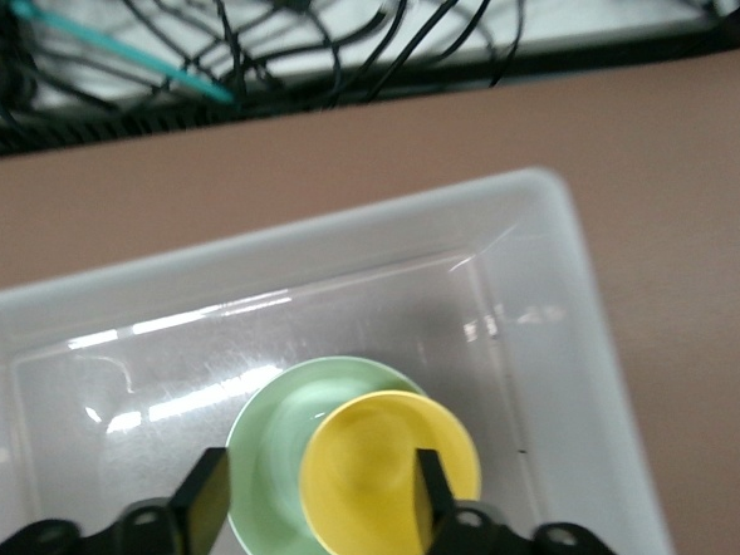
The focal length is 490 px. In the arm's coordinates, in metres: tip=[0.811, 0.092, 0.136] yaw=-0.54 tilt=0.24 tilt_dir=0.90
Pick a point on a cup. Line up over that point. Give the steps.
Cup: pixel (373, 463)
Going straight down, the gripper lands at: (325, 457)
Error right in the picture ~ 0.025 m
Error up in the picture ~ -0.007 m
Picture right, in the arm's axes = (cos(yaw), sin(yaw)) = (cos(-0.54), sin(-0.54)) = (0.858, -0.514)
Picture up, in the arm's axes = (-sin(yaw), cos(yaw)) = (0.514, 0.858)
Move = error right * picture right + error up * picture up = 0.025 * (0.858, -0.514) + (-0.007) * (0.514, 0.858) = (0.018, -0.019) m
Target = tip + move = (0.811, 0.092) + (0.018, -0.019) = (0.829, 0.073) m
Distance to move = sqrt(0.018**2 + (-0.019)**2) = 0.026 m
Already lined up (within 0.02 m)? 0.026 >= 0.02, so no
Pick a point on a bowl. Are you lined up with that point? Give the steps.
Bowl: pixel (268, 435)
Going straight down, the gripper lands at: (325, 457)
Error right in the picture ~ -0.036 m
Error up in the picture ~ 0.005 m
Picture right, in the arm's axes = (cos(yaw), sin(yaw)) = (cos(-0.54), sin(-0.54)) = (0.858, -0.514)
Picture up, in the arm's axes = (-sin(yaw), cos(yaw)) = (0.514, 0.858)
Move = error right * picture right + error up * picture up = -0.036 * (0.858, -0.514) + 0.005 * (0.514, 0.858) = (-0.028, 0.023) m
Target = tip + move = (0.811, 0.092) + (-0.028, 0.023) = (0.783, 0.115) m
Distance to move = sqrt((-0.028)**2 + 0.023**2) = 0.036 m
Lined up (within 0.02 m)? 0.036 >= 0.02, so no
